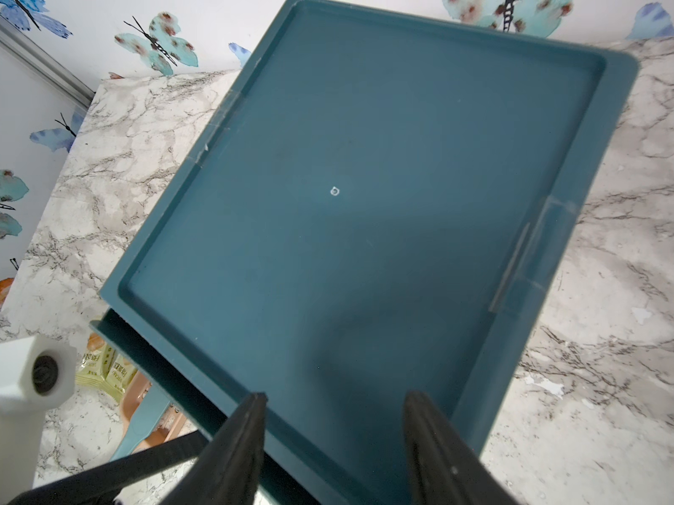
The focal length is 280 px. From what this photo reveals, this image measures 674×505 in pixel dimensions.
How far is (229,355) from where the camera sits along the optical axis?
0.406 ft

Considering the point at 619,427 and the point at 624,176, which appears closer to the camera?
the point at 619,427

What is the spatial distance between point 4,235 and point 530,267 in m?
0.820

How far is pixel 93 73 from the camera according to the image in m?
0.559

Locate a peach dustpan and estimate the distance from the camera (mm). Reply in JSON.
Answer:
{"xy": [130, 402], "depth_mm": 356}

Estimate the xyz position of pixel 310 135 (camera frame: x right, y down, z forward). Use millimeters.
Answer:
(-14, -56, 146)

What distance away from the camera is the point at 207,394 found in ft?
0.382

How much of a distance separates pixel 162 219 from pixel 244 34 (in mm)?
424

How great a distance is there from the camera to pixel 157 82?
533 millimetres

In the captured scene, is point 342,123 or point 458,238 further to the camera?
point 342,123

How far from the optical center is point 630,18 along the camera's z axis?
341mm

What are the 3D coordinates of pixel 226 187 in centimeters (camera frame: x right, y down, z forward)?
(-5.9, -3.3, 14.9)

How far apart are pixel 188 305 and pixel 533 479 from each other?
1.082 feet

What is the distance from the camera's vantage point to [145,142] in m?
0.495

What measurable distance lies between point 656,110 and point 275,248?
458mm

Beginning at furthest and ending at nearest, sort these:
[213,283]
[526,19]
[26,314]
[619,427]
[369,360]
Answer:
[26,314], [526,19], [619,427], [213,283], [369,360]

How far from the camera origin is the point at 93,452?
361mm

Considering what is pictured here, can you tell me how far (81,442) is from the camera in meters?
0.369
